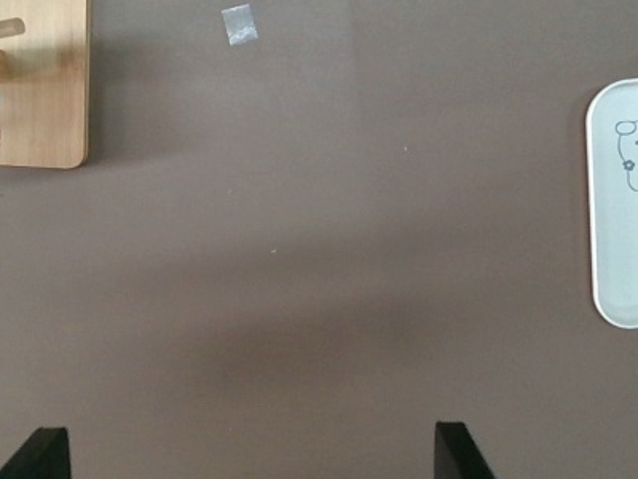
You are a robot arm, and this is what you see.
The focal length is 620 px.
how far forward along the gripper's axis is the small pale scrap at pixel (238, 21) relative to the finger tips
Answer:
370 millimeters
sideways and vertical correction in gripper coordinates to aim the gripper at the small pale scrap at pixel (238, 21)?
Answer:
left 38 millimeters, up 184 millimeters
